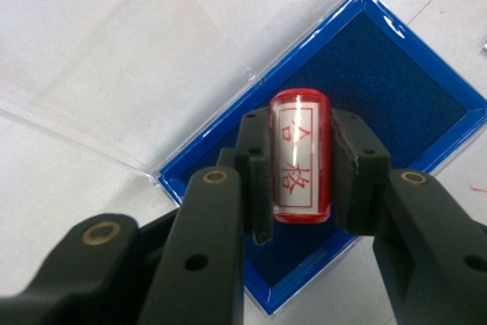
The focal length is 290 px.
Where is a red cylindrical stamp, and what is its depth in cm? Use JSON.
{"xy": [299, 110], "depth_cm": 10.1}
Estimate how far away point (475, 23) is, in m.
0.144
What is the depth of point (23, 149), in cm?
16.5
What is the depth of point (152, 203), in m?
0.154
